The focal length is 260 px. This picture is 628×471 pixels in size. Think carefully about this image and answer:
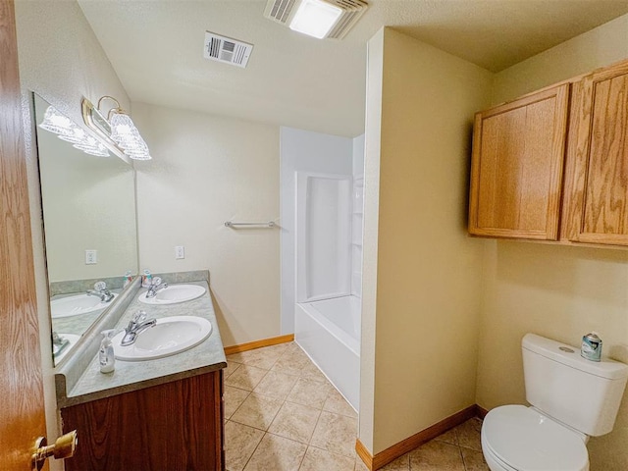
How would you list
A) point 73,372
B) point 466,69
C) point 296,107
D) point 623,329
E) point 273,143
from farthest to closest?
1. point 273,143
2. point 296,107
3. point 466,69
4. point 623,329
5. point 73,372

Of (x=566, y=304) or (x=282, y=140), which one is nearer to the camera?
(x=566, y=304)

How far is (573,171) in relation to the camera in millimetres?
1222

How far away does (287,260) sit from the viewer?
2.99 meters

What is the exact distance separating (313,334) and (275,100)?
2.17m

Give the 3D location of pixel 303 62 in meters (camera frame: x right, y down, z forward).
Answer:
(-0.06, -1.09, 1.65)

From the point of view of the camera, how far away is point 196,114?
2479 millimetres

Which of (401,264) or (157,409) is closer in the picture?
(157,409)

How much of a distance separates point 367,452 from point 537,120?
6.74 ft

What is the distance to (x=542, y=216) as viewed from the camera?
52.2 inches

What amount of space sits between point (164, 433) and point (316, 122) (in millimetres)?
2630

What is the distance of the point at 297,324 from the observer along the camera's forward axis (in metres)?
2.98

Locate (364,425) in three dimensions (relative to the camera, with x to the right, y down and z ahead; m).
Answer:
(0.30, 1.14, 1.57)

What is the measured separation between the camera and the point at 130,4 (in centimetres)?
123

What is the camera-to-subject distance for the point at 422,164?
1528 millimetres

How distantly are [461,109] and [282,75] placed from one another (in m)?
1.20

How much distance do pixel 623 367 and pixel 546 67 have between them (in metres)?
1.65

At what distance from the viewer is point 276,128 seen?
2814 millimetres

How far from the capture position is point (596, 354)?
50.1 inches

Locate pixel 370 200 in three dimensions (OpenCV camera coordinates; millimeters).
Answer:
(315, -195, 1467)

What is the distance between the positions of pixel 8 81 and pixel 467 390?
264 cm

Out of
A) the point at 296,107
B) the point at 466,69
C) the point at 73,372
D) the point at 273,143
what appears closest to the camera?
the point at 73,372

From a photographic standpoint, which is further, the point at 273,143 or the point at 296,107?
the point at 273,143
